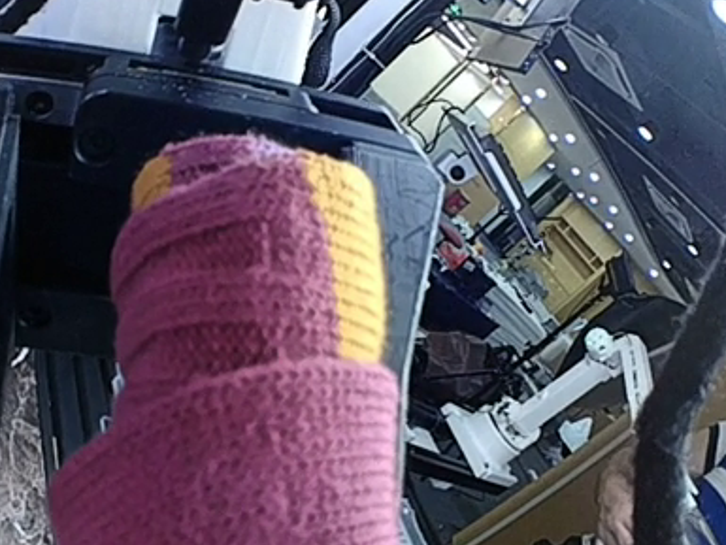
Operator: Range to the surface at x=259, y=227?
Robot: Estimated at 7.3 cm.
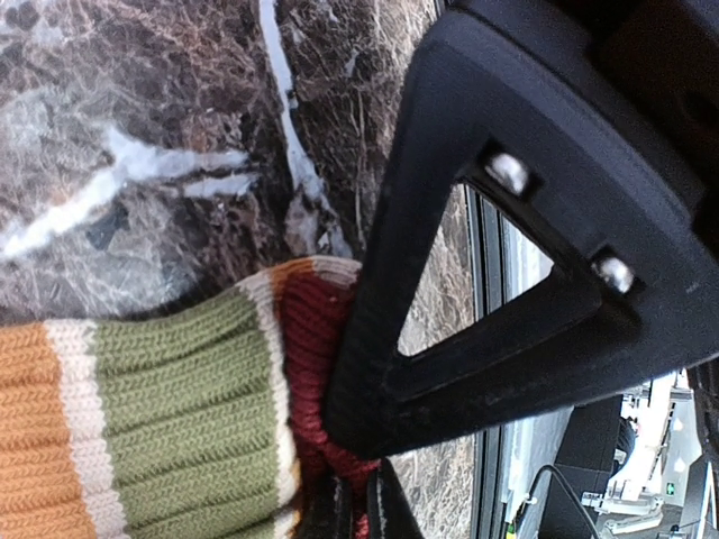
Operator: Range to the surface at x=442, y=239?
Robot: Estimated at 14.4 cm.
